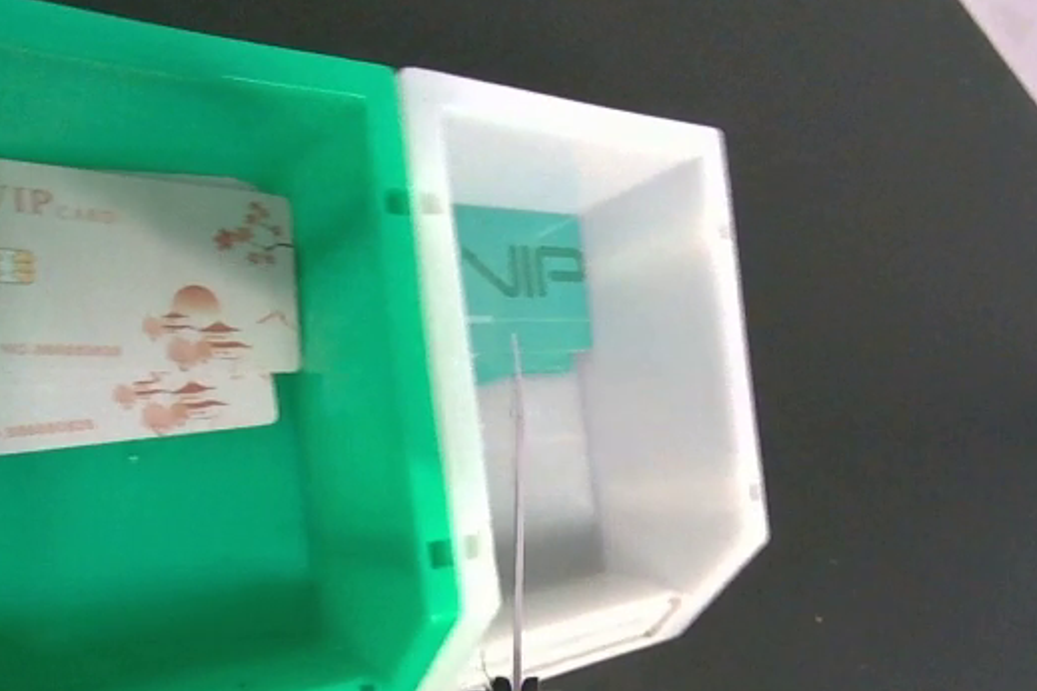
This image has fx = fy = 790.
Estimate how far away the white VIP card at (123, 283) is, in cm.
21.5
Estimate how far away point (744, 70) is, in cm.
39.6
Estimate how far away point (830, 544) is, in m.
0.41
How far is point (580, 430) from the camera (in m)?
0.32
